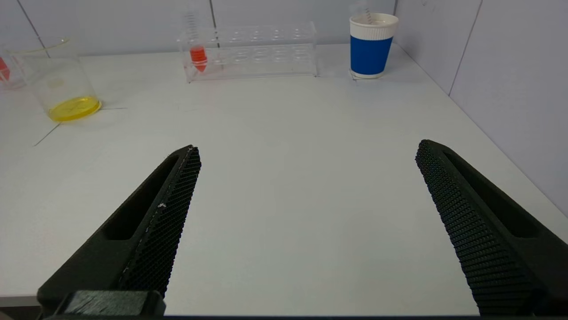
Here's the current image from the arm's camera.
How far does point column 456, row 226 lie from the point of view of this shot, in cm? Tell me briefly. Measured from the camera, point column 456, row 226 is 9.5 cm away.
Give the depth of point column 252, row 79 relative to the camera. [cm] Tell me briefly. In camera coordinates, point column 252, row 79 has a depth of 52.6 cm.
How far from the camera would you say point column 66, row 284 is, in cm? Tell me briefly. From the viewpoint of this photo, point column 66, row 284 is 6.5 cm away.
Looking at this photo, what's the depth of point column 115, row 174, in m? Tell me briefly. Measured from the camera, point column 115, row 174 is 0.335 m away.
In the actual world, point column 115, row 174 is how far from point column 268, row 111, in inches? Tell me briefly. Measured in 3D, the distance from point column 115, row 174 to point column 268, row 111 is 8.6 in.
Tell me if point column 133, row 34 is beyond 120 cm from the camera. no
